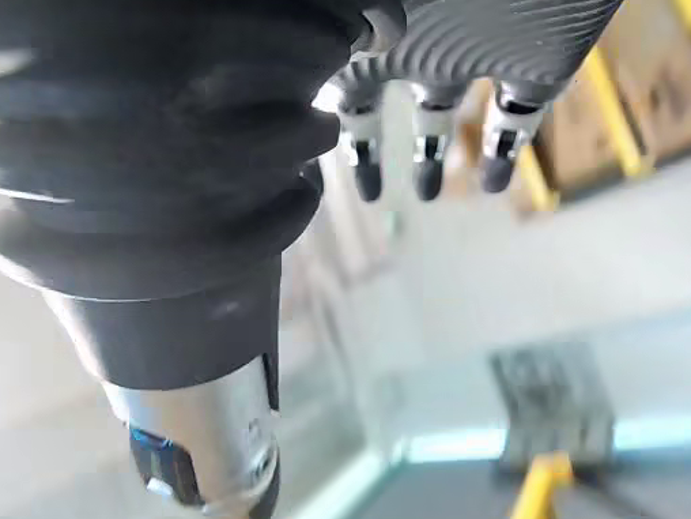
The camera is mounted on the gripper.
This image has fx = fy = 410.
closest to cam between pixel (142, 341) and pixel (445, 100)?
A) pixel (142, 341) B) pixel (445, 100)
A

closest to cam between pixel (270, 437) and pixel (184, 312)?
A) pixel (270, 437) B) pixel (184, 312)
B

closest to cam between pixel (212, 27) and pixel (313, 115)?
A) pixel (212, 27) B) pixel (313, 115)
A

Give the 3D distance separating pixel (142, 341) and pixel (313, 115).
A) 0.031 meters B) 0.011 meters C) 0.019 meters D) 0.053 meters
D

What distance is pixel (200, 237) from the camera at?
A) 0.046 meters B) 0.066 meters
B

